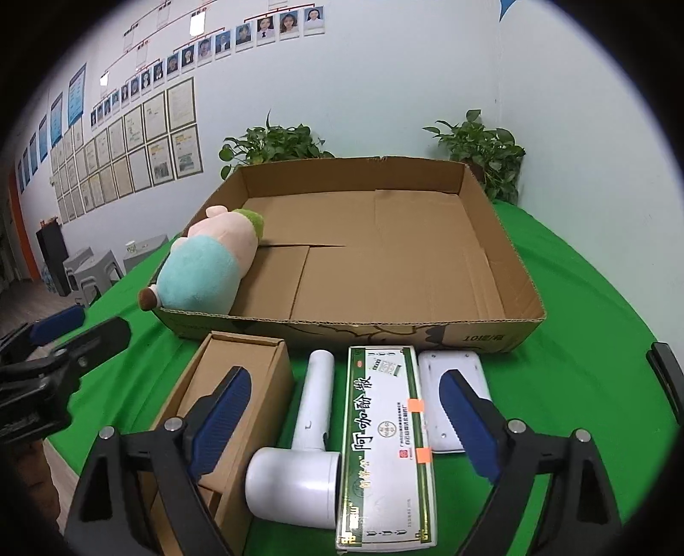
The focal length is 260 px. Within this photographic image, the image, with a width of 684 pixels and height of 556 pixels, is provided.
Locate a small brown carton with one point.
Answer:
(264, 400)

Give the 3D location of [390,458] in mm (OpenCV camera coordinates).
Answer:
(30, 107, 147)

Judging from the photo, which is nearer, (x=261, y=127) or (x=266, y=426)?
(x=266, y=426)

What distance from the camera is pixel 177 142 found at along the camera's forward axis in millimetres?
1181

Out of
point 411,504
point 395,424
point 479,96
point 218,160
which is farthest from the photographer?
point 218,160

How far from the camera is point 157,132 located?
1134mm

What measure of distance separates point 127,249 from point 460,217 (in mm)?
1713

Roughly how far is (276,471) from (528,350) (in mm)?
293

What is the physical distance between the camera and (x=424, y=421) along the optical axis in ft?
0.557

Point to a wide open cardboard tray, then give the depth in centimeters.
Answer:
(491, 329), 21.0 centimeters

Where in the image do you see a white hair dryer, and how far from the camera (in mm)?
(303, 436), 162 mm

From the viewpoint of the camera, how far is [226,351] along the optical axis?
206 mm

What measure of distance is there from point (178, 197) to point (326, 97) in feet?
3.692

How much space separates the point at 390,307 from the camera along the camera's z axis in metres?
0.303

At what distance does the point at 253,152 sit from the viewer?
3.260ft

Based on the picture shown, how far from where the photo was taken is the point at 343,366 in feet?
0.850

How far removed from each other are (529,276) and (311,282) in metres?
0.265

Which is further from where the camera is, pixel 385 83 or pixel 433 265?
pixel 385 83

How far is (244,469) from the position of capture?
13.1 centimetres

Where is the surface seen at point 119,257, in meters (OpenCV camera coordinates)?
(-2.035, -0.343, 1.717)
